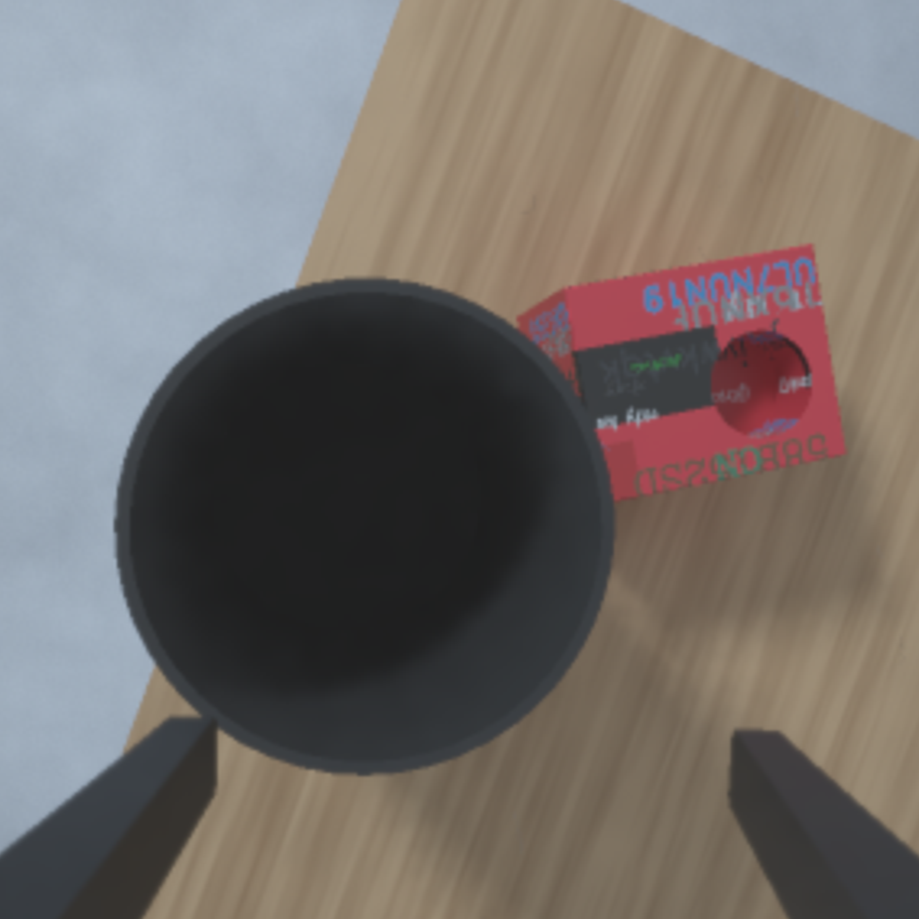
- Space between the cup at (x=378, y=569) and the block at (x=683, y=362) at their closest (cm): 2
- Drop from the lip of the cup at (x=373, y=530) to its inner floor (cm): 14
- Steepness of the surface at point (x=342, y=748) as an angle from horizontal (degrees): 88
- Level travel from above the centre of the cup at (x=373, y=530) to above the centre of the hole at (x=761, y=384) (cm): 12
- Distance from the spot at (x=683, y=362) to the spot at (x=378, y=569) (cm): 12
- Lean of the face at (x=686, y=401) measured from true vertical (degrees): 90
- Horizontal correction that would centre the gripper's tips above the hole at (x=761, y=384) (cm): 12
